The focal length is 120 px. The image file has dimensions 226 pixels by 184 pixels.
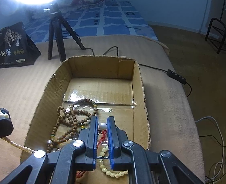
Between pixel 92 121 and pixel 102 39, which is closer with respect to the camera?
pixel 92 121

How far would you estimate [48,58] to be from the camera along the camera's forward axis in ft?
1.268

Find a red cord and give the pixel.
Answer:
[102,137]

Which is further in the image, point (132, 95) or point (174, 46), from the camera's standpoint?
point (174, 46)

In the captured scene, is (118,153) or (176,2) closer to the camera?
(118,153)

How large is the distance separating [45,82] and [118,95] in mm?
205

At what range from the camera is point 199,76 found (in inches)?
32.28

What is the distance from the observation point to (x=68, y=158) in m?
0.063

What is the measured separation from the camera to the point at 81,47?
0.410 m

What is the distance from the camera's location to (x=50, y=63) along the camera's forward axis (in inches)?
14.54

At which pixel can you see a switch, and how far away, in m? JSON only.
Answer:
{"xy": [172, 74], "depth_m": 0.330}

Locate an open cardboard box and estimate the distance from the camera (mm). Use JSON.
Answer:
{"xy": [99, 59], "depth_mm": 276}

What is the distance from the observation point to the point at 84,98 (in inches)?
10.19

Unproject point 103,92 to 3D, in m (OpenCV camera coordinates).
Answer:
(-0.022, 0.000, 0.282)

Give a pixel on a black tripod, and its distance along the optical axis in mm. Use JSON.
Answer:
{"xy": [56, 33], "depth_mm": 280}

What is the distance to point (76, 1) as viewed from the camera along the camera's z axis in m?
0.793

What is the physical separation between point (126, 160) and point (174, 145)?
191 millimetres

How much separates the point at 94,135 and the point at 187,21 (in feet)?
6.409

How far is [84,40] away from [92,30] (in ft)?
0.405

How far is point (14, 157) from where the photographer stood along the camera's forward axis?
0.172 m

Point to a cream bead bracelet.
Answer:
[112,175]

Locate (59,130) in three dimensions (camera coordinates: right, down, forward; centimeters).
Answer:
(-10.5, 7.8, 22.1)

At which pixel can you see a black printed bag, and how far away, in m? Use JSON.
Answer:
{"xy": [12, 45], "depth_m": 0.319}
